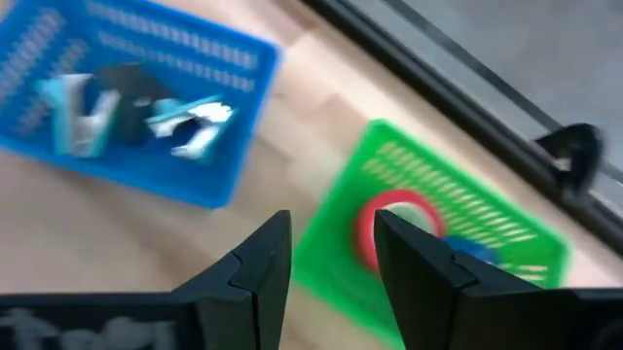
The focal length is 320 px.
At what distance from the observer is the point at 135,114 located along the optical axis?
0.659 ft

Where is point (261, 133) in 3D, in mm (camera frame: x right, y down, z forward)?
(-37, -31, 245)

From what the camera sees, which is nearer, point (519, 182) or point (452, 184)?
point (452, 184)

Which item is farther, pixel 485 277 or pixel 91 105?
pixel 91 105

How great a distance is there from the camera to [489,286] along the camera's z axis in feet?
0.201

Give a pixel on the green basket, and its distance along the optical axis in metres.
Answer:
(440,205), 0.232 metres

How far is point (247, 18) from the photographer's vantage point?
0.904 feet

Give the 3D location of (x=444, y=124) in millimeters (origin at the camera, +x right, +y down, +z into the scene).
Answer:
(120, -44, 282)

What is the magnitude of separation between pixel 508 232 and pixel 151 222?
249 millimetres

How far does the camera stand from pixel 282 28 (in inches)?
11.00

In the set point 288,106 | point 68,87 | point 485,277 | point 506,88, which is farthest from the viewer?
point 506,88

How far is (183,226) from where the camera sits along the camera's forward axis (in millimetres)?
214

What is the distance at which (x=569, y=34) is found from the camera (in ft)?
5.662

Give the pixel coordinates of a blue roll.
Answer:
(472,252)

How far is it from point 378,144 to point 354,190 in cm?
4.7

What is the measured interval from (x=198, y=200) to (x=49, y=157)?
8.3 cm

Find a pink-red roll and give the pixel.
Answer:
[389, 206]

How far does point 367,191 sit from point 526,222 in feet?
0.350

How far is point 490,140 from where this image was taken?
0.273m

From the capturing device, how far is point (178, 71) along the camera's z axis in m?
0.239
